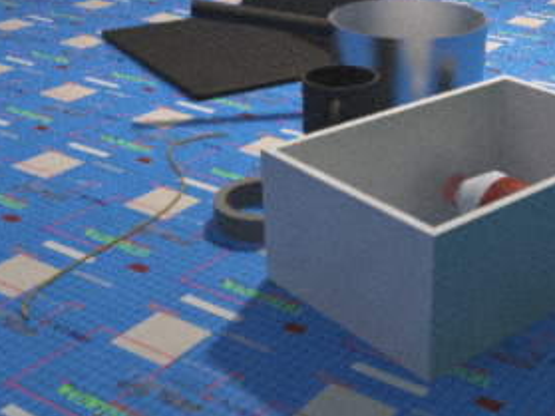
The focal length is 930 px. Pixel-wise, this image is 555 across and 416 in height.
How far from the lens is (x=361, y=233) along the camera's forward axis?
2.251 feet

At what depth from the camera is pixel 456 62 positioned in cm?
108.7

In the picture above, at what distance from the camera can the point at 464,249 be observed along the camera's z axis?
2.113 ft

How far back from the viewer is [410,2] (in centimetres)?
123.8

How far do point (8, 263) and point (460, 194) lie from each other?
1.336 feet

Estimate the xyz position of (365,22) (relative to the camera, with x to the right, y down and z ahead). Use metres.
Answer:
(0.119, -0.248, 1.239)

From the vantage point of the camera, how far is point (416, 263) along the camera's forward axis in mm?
642

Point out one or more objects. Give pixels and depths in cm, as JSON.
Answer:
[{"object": "pot", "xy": [392, 58], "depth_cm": 107.7}]

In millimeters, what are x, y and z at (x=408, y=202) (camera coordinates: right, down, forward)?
(127, -6, 884)

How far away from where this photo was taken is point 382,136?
833 millimetres

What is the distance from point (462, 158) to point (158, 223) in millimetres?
302

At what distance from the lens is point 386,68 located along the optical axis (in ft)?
3.561

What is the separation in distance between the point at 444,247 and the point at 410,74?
489 millimetres

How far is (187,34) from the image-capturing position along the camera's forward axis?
147.2 centimetres
